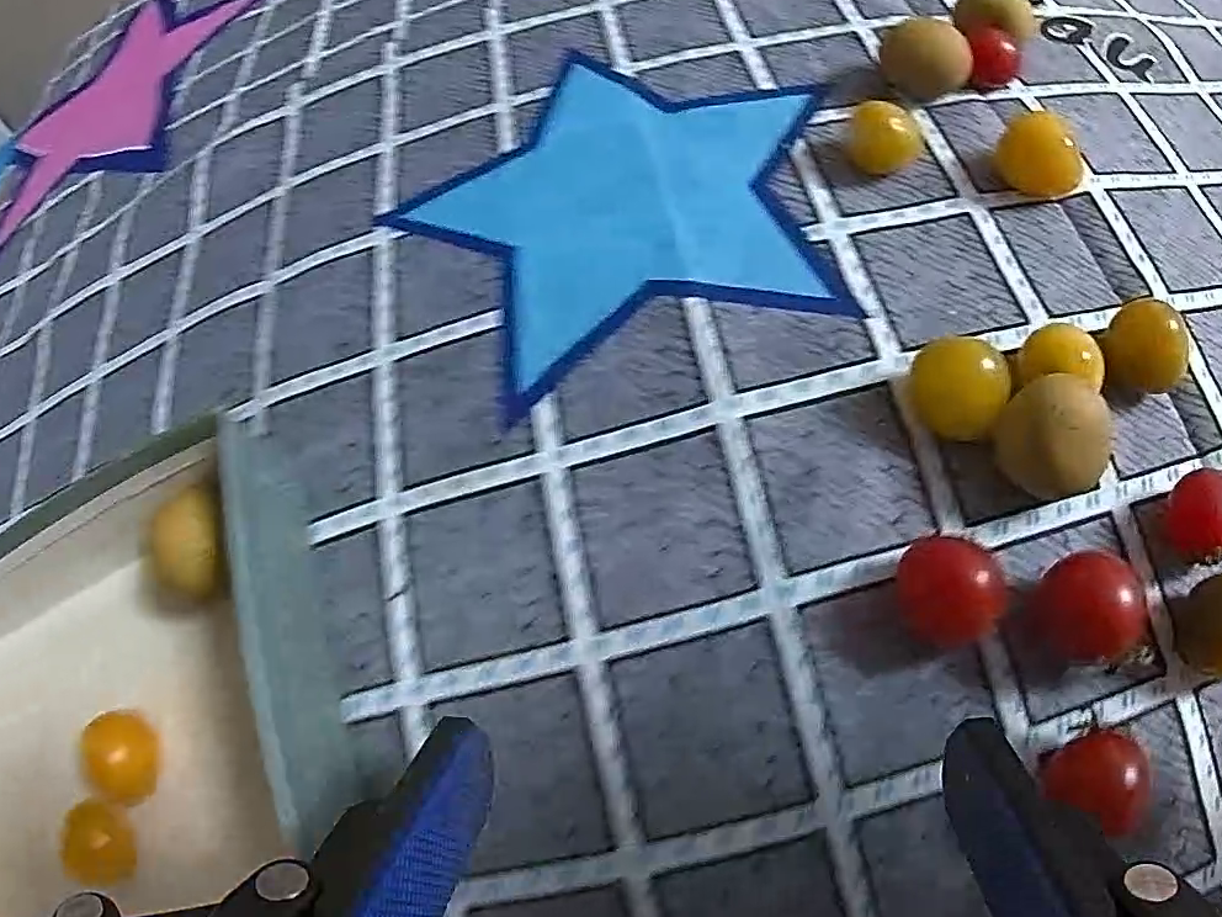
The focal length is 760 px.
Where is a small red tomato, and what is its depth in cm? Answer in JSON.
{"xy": [951, 583], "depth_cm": 13.1}
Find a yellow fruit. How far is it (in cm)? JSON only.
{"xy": [957, 383], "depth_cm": 14.5}
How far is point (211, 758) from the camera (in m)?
0.143
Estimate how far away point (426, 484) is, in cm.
16.4
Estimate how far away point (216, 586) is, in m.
0.145
